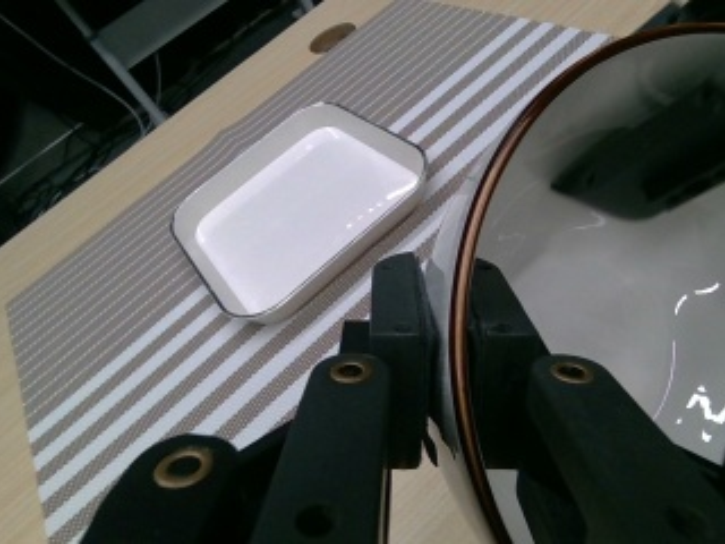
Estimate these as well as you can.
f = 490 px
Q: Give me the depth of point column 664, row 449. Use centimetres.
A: 5.1 centimetres
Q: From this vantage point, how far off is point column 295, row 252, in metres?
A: 0.314 metres
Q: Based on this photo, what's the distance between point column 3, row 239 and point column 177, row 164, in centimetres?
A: 135.3 centimetres
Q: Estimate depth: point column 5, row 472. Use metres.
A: 0.301 metres
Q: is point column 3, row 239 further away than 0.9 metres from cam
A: Yes
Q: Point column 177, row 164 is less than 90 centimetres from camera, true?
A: Yes
